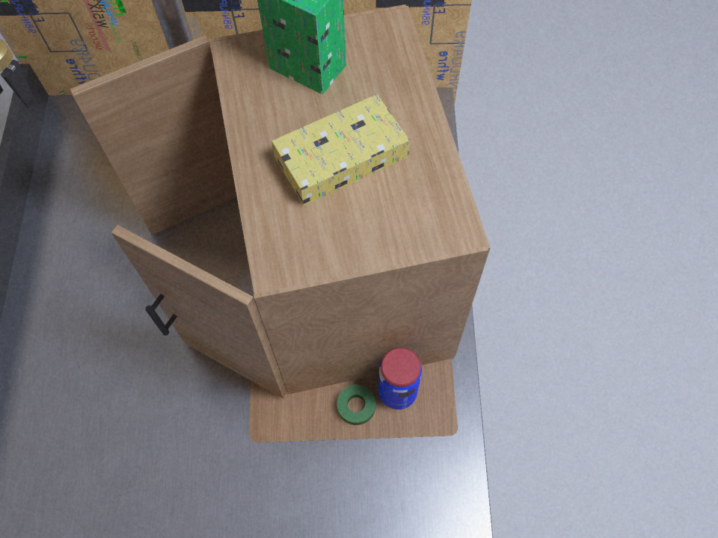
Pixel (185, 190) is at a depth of 138.8 centimeters.
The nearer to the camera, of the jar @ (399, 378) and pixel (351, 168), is pixel (351, 168).
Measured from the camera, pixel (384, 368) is 118.0 centimeters away.
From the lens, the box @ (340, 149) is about 97.0 centimeters away.
